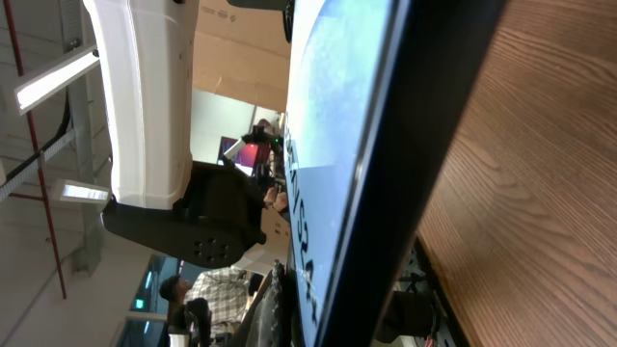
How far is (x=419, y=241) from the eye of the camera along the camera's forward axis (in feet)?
1.874

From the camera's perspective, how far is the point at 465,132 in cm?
52.6

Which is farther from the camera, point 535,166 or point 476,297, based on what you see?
point 476,297

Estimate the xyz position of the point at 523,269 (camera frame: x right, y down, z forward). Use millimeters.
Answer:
(264, 118, 375)

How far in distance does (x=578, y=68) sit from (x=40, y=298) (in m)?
5.405

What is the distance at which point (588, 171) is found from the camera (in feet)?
1.089

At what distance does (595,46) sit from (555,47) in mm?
50

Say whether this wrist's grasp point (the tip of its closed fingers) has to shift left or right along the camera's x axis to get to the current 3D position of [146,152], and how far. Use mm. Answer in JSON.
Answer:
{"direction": "left", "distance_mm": 126}

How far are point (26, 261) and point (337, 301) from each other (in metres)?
4.976

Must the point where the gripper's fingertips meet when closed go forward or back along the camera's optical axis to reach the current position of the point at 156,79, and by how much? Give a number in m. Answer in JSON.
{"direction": "forward", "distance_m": 0.122}

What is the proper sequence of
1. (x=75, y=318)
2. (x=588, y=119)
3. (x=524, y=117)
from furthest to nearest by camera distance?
(x=75, y=318), (x=524, y=117), (x=588, y=119)

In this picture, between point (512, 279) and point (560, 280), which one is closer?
point (560, 280)

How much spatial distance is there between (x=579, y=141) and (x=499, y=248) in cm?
15.9

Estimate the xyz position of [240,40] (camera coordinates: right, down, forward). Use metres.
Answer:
(-0.160, -0.324, 0.765)

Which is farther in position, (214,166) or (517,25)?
(517,25)

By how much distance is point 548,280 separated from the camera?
1.135 ft

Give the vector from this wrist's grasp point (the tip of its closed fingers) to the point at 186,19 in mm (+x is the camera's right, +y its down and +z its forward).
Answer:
(-83, -141, 121)

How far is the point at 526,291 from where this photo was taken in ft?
1.198

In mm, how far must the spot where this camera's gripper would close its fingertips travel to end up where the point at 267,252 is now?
245

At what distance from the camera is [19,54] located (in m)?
2.821

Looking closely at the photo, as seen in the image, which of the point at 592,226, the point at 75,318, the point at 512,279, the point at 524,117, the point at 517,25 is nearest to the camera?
the point at 592,226

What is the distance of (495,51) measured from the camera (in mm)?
500

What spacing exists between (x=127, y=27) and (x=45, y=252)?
16.220ft

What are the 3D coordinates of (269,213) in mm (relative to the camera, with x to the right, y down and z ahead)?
(-40, 46, 349)

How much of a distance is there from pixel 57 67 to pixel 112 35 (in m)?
3.172

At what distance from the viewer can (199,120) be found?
11.823ft

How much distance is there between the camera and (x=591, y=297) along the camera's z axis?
30.5cm
